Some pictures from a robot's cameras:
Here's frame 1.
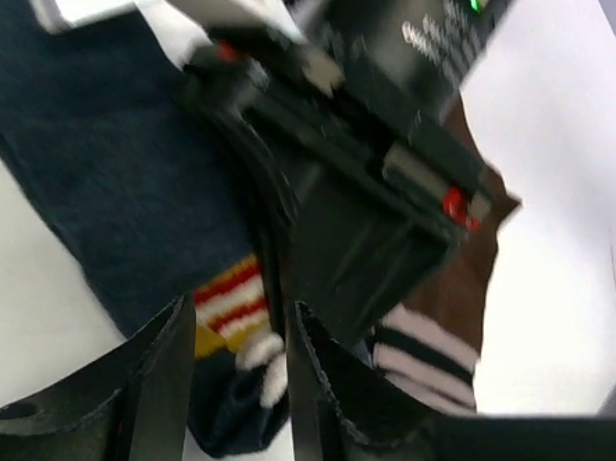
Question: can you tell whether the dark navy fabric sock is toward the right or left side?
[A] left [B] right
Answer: [A] left

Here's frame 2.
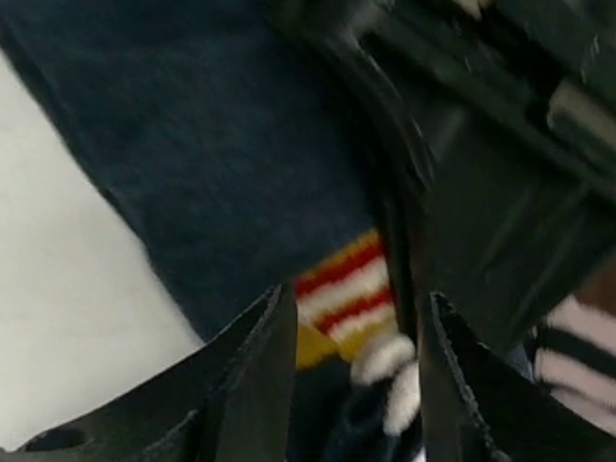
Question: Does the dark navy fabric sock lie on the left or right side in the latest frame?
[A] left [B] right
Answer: [A] left

